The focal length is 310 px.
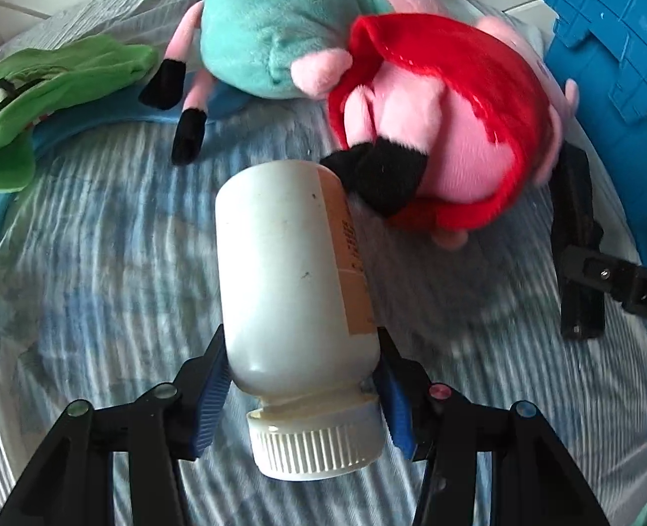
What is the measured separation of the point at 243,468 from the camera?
13.1cm

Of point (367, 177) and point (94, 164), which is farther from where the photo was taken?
point (94, 164)

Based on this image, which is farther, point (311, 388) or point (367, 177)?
point (367, 177)

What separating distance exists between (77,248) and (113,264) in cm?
3.5

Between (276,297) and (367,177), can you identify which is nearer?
(276,297)

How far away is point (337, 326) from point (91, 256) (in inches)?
6.74

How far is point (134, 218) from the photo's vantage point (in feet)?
0.558

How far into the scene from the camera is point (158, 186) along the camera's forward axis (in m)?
0.180

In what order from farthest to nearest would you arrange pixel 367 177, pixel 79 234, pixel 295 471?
pixel 79 234 → pixel 367 177 → pixel 295 471

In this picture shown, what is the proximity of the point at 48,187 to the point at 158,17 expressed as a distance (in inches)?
11.06

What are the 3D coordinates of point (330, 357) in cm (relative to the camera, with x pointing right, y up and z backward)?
(0.2, -2.6, -8.2)

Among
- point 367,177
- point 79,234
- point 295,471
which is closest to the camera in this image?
point 295,471

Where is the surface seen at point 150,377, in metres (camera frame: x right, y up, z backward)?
(-0.094, -0.065, -0.143)

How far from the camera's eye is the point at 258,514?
0.124 meters

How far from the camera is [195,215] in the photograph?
0.176 meters

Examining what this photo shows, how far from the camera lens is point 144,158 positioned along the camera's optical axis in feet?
0.609

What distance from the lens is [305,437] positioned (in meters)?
0.075

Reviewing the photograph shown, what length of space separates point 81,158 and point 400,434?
0.270m

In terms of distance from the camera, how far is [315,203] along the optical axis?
9.7 centimetres

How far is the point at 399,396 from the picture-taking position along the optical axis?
0.246 ft

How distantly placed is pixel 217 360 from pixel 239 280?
2.6cm

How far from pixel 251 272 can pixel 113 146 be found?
0.195 meters

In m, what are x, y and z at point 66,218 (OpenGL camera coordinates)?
(-0.182, 0.030, -0.161)
